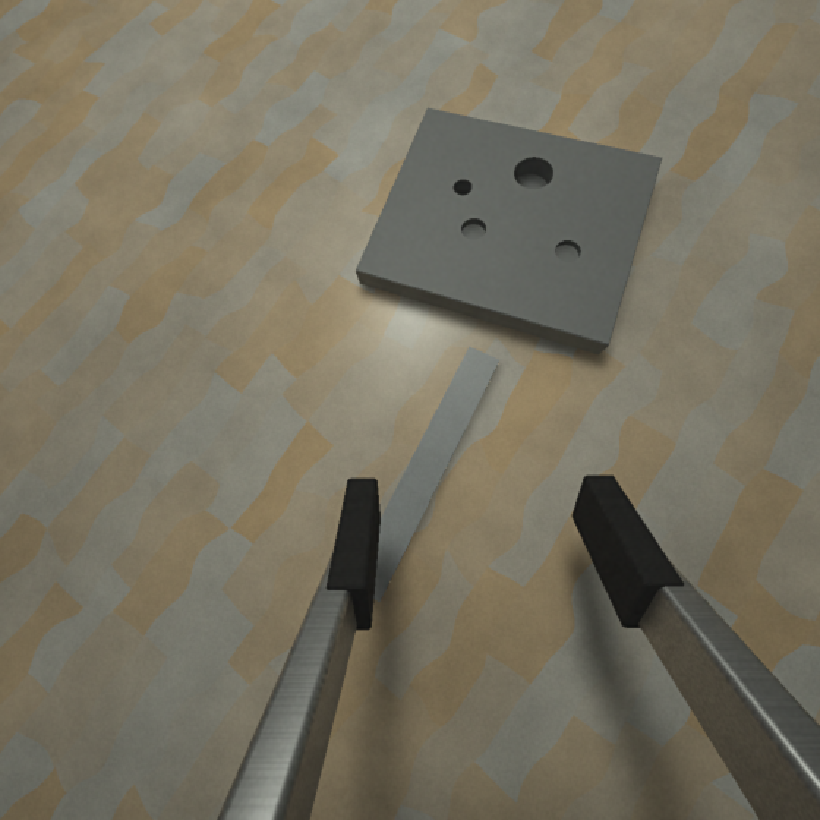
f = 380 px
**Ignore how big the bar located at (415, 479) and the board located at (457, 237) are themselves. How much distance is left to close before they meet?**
1.6 centimeters

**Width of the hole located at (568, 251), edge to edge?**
1.2 centimeters

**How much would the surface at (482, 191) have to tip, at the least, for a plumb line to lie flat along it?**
90 deg

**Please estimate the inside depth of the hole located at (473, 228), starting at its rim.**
0.4 centimeters

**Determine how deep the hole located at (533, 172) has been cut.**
1.0 centimeters

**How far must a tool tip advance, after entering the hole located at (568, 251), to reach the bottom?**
0.3 centimeters

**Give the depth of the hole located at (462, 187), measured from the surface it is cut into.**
0.7 centimeters

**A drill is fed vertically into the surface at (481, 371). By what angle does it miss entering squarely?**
0 deg

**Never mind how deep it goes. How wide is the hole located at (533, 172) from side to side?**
1.9 centimeters

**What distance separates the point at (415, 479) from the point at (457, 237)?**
11.5 centimeters

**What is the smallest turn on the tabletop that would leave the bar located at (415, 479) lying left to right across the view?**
62 deg

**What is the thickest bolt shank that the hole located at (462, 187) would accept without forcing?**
0.9 centimeters

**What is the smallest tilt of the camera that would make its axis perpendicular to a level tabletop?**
14 deg

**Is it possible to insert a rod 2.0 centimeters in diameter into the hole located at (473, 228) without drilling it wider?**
nope

